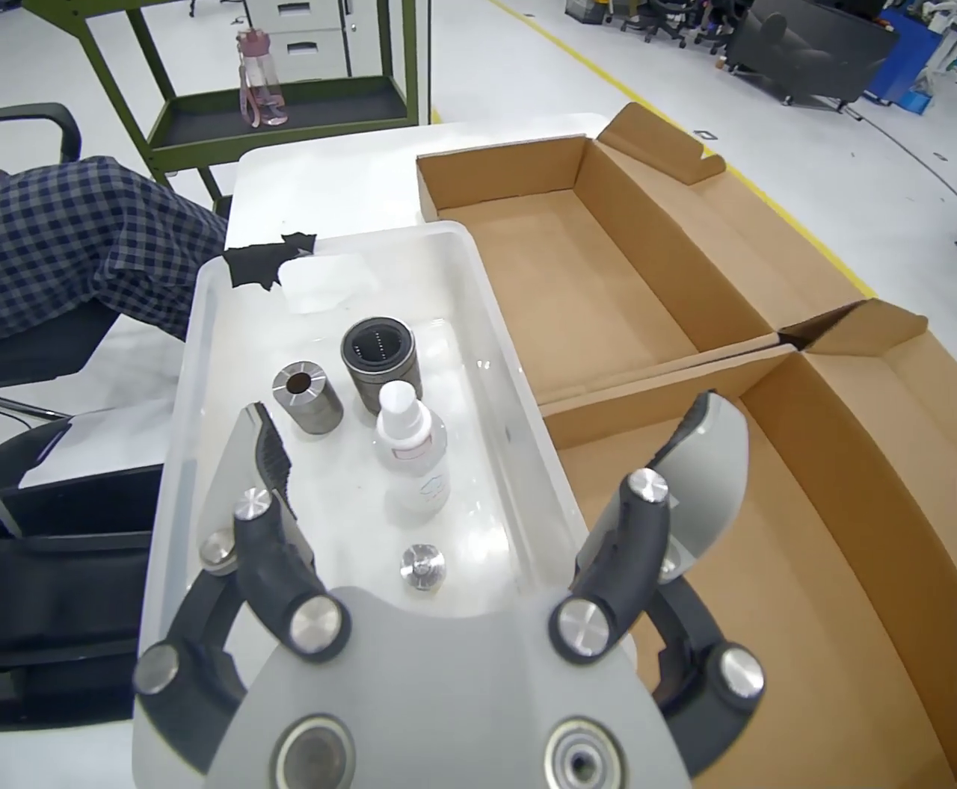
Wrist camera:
Operator: What does the cylinder at pixel (303,390) measure lengthwise?
Robot: approximately 2.3in
Operator: Tell me how wide the cylinder at pixel (303,390) is.
Robot: approximately 1.4in
Operator: Camera-to-bottle at pixel (410,434) range?
Robot: approximately 6.4in
Operator: Find the depth of the cylinder at pixel (303,390).
Robot: approximately 10.6in
